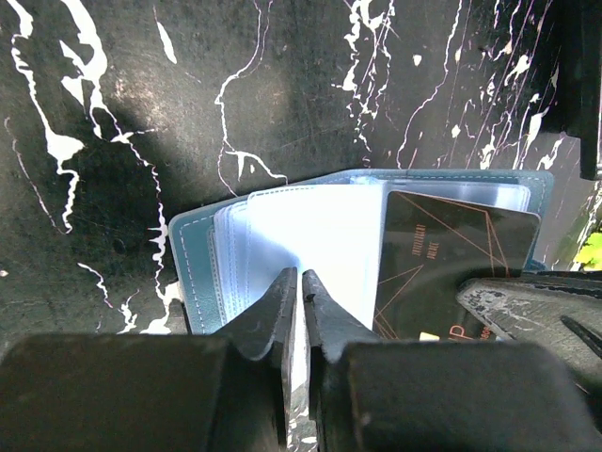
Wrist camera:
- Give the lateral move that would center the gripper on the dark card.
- 5.9cm to the right
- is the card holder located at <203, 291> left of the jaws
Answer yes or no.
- yes
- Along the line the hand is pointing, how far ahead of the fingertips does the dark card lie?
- 1.1cm
